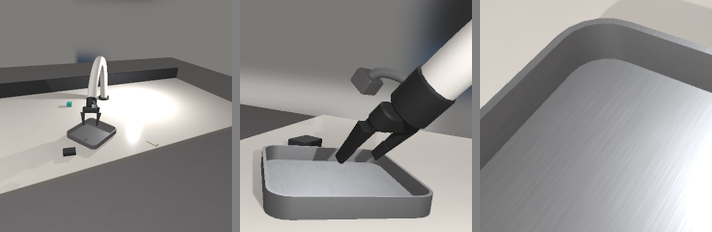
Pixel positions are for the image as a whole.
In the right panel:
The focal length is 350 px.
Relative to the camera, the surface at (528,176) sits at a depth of 17.6 cm.
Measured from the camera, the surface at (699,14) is 25.4 cm away.
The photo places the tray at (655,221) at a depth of 15.3 cm.
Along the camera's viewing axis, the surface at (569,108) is 20.3 cm out.
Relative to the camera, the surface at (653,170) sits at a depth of 17.0 cm.
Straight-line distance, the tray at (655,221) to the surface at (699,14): 16.4 cm.
